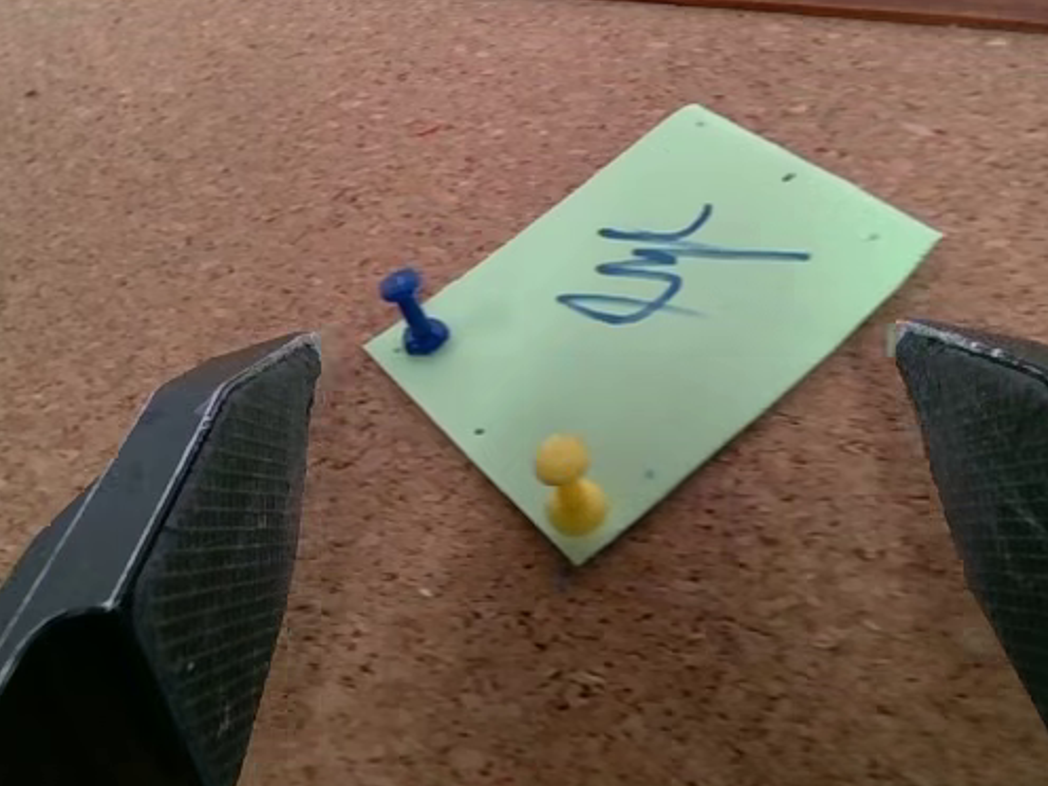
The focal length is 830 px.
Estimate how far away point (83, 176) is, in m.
0.18
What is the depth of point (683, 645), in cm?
9.9
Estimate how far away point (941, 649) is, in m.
0.09
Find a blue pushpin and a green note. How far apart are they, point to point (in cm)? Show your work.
Blue pushpin: at (427, 332), depth ≈ 13.1 cm
Green note: at (647, 317), depth ≈ 12.9 cm
Gap in the image plane ≈ 3.4 cm
Depth gap = 13.1 − 12.9 = 0.2 cm
Total distance = √(gap in the image plane² + depth gap²) = √(3.4² + 0.2²) = 3.4 cm
